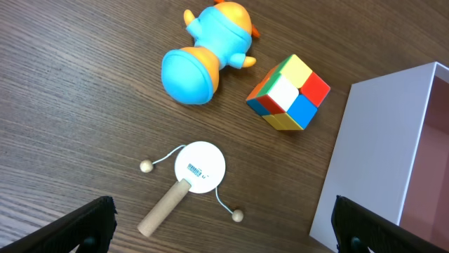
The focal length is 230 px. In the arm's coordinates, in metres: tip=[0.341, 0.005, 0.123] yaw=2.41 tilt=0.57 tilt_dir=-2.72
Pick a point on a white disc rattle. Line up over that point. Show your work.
White disc rattle: at (200, 164)
Spot straight below the gripper: (189, 170)
Offset right in the image: about 0.010 m
Offset up in the image: about 0.005 m
Image right, in the arm's axes = (cos(yaw), sin(yaw)) = (cos(2.41), sin(2.41)) = (-0.744, 0.668)
Image up, in the arm's axes = (-sin(yaw), cos(yaw)) = (-0.668, -0.744)
Move = offset right * image right + offset up * image up = 0.010 * (-0.744, 0.668) + 0.005 * (-0.668, -0.744) = (-0.011, 0.003) m
Goal = tip + move = (0.341, 0.005) + (-0.011, 0.003) = (0.330, 0.008) m
Length of the move = sqrt((-0.011)^2 + 0.003^2) = 0.011 m
Already lined up (within 0.02 m)? 0.011 < 0.02, so yes
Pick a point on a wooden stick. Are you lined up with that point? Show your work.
Wooden stick: at (178, 190)
Spot straight below the gripper: (189, 170)
Offset right in the image: about -0.011 m
Offset up in the image: about -0.018 m
Image right, in the arm's axes = (cos(yaw), sin(yaw)) = (cos(2.41), sin(2.41)) = (-0.744, 0.668)
Image up, in the arm's axes = (-sin(yaw), cos(yaw)) = (-0.668, -0.744)
Move = offset right * image right + offset up * image up = -0.011 * (-0.744, 0.668) + (-0.018) * (-0.668, -0.744) = (0.020, 0.006) m
Goal = tip + move = (0.341, 0.005) + (0.020, 0.006) = (0.361, 0.011) m
Length of the move = sqrt(0.020^2 + 0.006^2) = 0.021 m
Lined up (within 0.02 m)? 0.021 >= 0.02, so no
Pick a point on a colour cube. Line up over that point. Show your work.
Colour cube: at (285, 98)
Spot straight below the gripper: (189, 170)
Offset right in the image: about 0.079 m
Offset up in the image: about 0.066 m
Image right, in the arm's axes = (cos(yaw), sin(yaw)) = (cos(2.41), sin(2.41)) = (-0.744, 0.668)
Image up, in the arm's axes = (-sin(yaw), cos(yaw)) = (-0.668, -0.744)
Move = offset right * image right + offset up * image up = 0.079 * (-0.744, 0.668) + 0.066 * (-0.668, -0.744) = (-0.103, 0.004) m
Goal = tip + move = (0.341, 0.005) + (-0.103, 0.004) = (0.238, 0.009) m
Length of the move = sqrt((-0.103)^2 + 0.004^2) = 0.103 m
Already lined up (within 0.02 m)? 0.103 >= 0.02, so no
